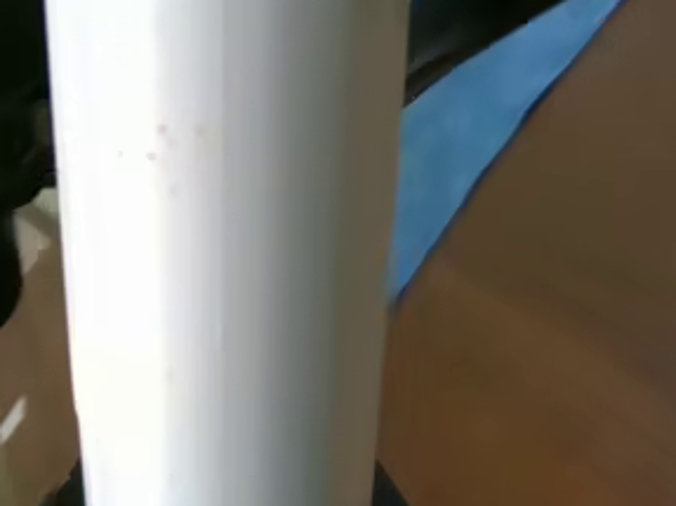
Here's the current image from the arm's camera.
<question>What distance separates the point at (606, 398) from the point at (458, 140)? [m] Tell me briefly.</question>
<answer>distance from the point at (606, 398) to the point at (458, 140) is roughly 0.216 m</answer>
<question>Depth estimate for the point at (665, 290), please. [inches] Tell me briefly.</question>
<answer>The point at (665, 290) is at a depth of 16.0 in.</answer>
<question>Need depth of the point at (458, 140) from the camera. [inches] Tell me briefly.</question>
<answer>Looking through the camera, the point at (458, 140) is about 21.5 in away.</answer>
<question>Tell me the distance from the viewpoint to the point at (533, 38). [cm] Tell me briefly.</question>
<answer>From the viewpoint of this photo, the point at (533, 38) is 55.0 cm away.</answer>
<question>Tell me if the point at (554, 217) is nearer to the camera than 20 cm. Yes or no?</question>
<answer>no</answer>
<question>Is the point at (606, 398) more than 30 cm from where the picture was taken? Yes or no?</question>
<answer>yes</answer>
